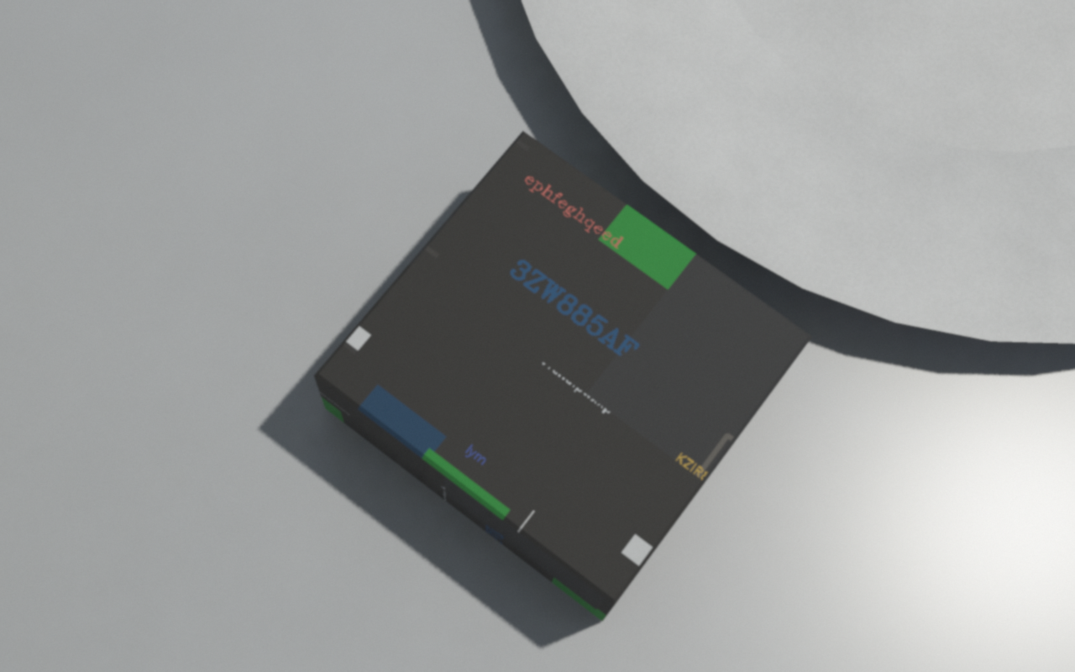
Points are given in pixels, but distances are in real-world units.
Measured point to point, the spot at pixel (738, 112) and the spot at pixel (668, 425) are 8 centimetres apart.
Along the camera's viewing axis, the spot at pixel (655, 382) is 30 centimetres out.
A straight line from the box at (559, 371) to the spot at pixel (332, 492) would be 6 centimetres long.
The depth at the spot at pixel (579, 310) is 31 centimetres.
The spot at pixel (738, 112) lies at roughly 34 centimetres from the camera.
The distance between the lens and the spot at pixel (668, 425) is 30 centimetres.
Looking through the camera, the box at (559, 371) is about 30 centimetres away.
